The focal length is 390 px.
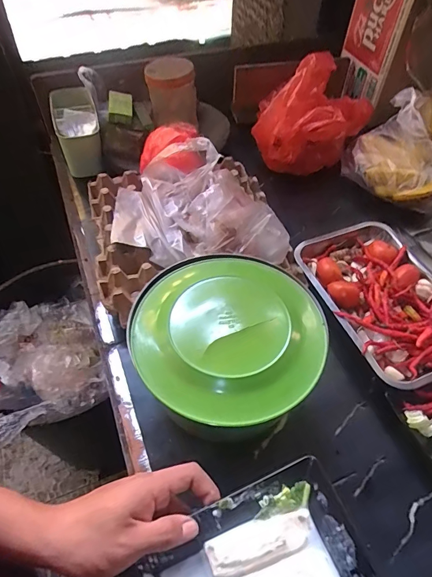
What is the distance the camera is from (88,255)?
2.420 feet

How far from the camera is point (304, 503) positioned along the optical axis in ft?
1.169

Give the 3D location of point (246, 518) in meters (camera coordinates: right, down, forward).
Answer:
(0.028, 0.210, 0.352)

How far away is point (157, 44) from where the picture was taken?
157.4 cm

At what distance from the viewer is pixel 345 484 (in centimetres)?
49.1

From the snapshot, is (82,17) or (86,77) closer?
(86,77)

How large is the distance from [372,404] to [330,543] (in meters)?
0.244

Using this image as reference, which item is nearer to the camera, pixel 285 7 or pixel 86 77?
pixel 86 77

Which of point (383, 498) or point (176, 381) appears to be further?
point (383, 498)

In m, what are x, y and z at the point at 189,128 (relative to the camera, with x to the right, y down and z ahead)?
(-0.050, -0.306, 0.739)

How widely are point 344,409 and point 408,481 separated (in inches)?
4.40

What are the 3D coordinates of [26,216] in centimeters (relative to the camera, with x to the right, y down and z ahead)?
(-52.2, -19.8, 106.2)

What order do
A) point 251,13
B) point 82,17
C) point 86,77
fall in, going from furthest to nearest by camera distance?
point 82,17 > point 251,13 > point 86,77

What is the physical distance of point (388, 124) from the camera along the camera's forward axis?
0.887 m

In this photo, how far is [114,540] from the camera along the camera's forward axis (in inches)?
12.25

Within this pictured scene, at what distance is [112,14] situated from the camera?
61.53 inches

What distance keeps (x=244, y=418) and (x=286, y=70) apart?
899mm

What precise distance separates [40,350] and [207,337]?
0.662 m

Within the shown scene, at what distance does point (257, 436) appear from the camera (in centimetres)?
51.5

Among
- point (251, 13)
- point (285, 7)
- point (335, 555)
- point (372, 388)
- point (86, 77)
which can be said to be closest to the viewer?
point (335, 555)

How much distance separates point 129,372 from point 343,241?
1.467ft

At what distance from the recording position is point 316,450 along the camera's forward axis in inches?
20.18

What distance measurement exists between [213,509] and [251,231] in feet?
1.253
